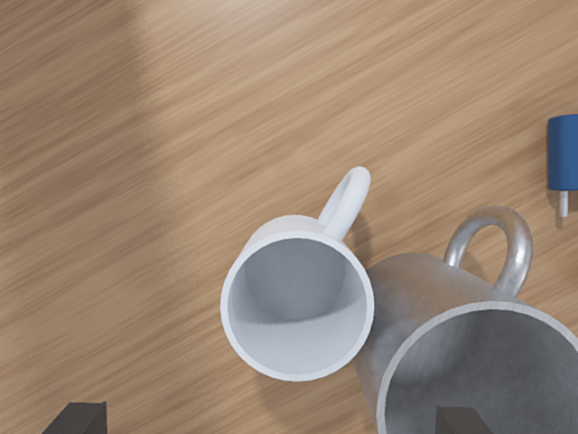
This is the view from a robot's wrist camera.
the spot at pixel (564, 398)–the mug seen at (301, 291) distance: 0.142 m
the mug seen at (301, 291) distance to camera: 0.279 m
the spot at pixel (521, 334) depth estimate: 0.226 m
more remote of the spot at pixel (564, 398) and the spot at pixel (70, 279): The spot at pixel (70, 279)
